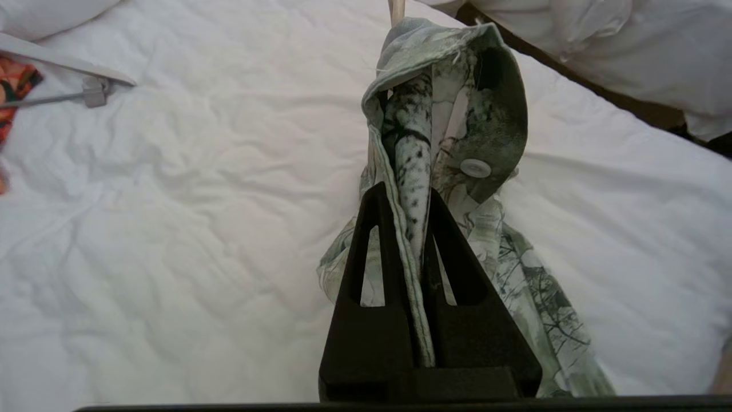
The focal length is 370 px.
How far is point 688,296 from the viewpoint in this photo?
40.2 centimetres

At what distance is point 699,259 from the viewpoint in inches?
16.69

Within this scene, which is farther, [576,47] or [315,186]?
[576,47]

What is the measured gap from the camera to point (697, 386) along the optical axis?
36.4 centimetres

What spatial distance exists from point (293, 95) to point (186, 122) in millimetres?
162

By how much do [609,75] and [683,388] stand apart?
0.926 meters

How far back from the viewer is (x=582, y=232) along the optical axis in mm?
438

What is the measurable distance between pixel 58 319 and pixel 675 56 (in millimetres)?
1280

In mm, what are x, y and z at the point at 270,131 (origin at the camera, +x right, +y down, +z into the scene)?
(-137, -116, 532)

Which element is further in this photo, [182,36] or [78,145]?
[182,36]

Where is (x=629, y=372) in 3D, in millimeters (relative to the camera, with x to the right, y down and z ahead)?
(260, 158, 366)

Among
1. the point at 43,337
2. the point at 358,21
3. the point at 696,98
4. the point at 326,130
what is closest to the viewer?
the point at 43,337

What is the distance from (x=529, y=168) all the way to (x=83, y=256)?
560 mm

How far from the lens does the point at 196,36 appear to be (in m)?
0.652

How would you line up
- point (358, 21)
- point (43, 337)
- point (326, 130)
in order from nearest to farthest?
1. point (43, 337)
2. point (326, 130)
3. point (358, 21)

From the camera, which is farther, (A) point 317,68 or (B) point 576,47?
(B) point 576,47

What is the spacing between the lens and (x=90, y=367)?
1.223ft

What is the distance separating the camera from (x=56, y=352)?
382mm

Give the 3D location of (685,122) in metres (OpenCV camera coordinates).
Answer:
(0.895, -0.253, 1.040)

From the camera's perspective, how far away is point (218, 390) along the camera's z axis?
353 millimetres

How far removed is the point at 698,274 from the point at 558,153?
0.205 meters

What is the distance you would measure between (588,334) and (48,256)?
602 mm

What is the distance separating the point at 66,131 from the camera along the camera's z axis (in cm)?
55.3
